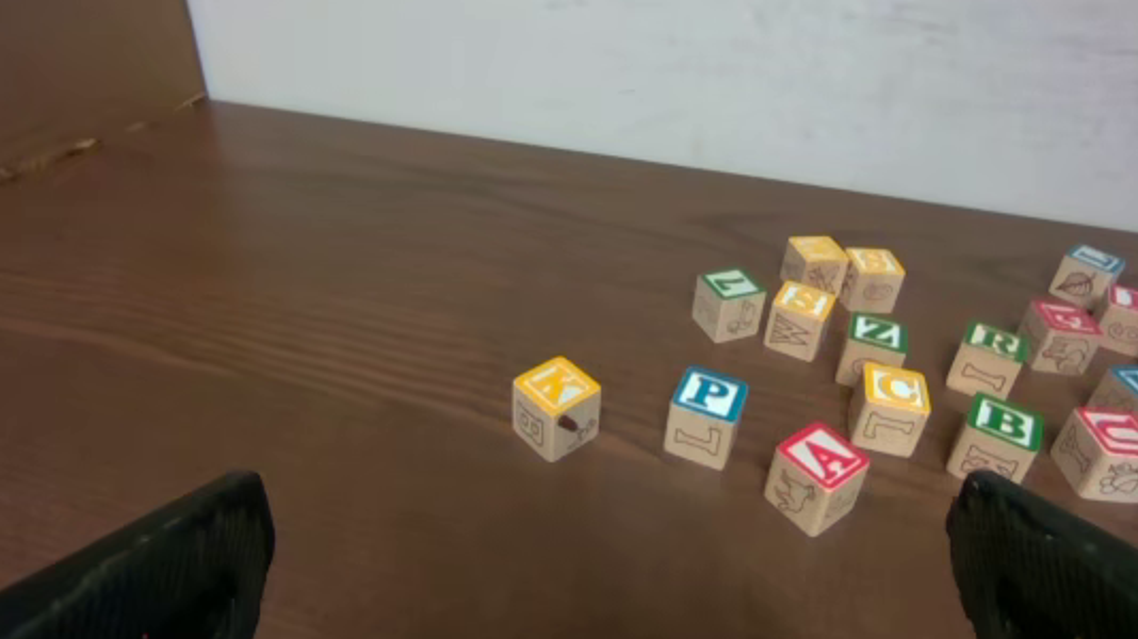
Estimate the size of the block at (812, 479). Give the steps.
Real size ~ 4.0 cm
Endpoints: (785, 513), (845, 441)
Size in the image = sqrt((845 - 785)**2 + (513 - 441)**2) = 94 px
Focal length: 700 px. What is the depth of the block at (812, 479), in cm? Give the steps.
Depth = focal length * real size / size in the image = 700 * 4.0 / 94 = 29.8 cm
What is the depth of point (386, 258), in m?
0.459
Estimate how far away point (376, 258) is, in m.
0.458
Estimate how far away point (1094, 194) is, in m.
0.564
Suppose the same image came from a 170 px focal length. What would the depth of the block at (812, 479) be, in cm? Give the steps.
Depth = focal length * real size / size in the image = 170 * 4.0 / 94 = 7.2 cm
